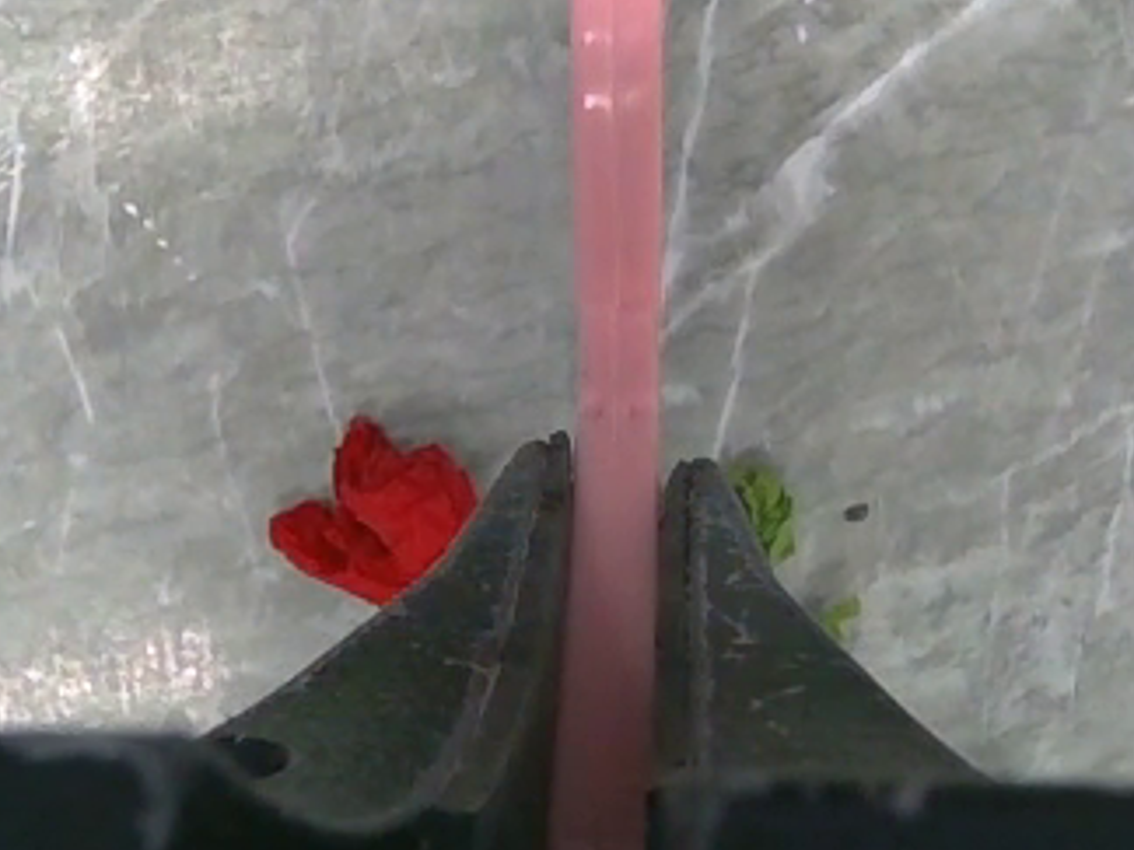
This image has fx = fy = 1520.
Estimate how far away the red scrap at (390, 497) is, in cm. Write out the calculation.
True size: about 3.6 cm
Edges: (323, 581), (433, 445)
Size in pixels = sqrt((433 - 323)^2 + (581 - 445)^2) = 175 px
Depth = focal length * true size / size in pixels = 1520 * 3.6 / 175 = 31.3 cm
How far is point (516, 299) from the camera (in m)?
0.326
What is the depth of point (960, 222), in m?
0.350
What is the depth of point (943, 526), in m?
0.357
